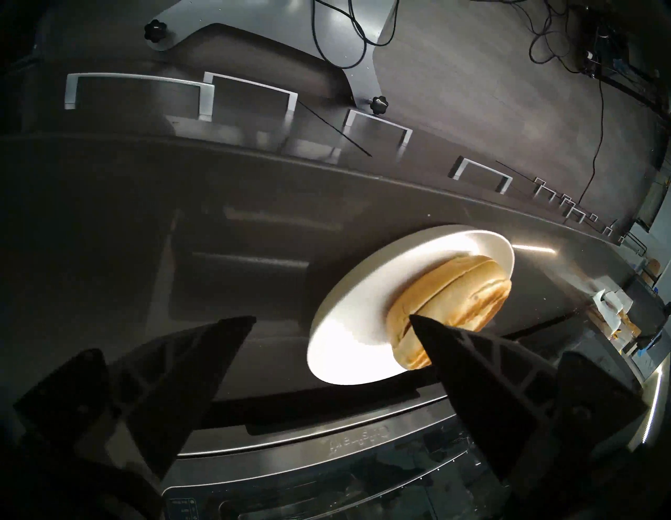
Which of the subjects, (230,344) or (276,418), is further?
(276,418)

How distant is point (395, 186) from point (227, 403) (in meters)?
0.238

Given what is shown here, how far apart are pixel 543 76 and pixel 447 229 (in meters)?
1.625

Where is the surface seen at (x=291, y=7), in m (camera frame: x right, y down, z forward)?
(-0.112, -0.678, 0.591)

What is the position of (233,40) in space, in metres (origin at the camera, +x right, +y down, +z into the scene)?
(-0.283, -0.612, 0.635)

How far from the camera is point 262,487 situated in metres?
0.165

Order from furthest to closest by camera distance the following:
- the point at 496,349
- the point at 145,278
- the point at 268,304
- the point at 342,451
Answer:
the point at 342,451 > the point at 268,304 > the point at 145,278 > the point at 496,349

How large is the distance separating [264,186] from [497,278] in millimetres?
155

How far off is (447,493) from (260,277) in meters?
0.277

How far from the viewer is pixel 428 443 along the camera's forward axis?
24.2 cm

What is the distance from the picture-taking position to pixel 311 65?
74.5 cm

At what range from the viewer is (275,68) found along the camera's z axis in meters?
0.723

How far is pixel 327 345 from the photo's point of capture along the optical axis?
180 mm

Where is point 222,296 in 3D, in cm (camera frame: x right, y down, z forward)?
(-6.3, 2.4, 14.2)

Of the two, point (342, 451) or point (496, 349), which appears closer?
point (496, 349)

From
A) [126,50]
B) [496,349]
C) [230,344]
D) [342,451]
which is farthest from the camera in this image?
[126,50]

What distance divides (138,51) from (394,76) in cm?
83.8

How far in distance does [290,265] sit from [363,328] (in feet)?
0.277

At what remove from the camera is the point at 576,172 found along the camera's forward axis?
1643 millimetres

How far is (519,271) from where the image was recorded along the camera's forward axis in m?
0.255

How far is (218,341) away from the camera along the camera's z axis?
0.088 meters

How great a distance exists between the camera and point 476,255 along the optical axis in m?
0.175

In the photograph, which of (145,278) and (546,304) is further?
(546,304)
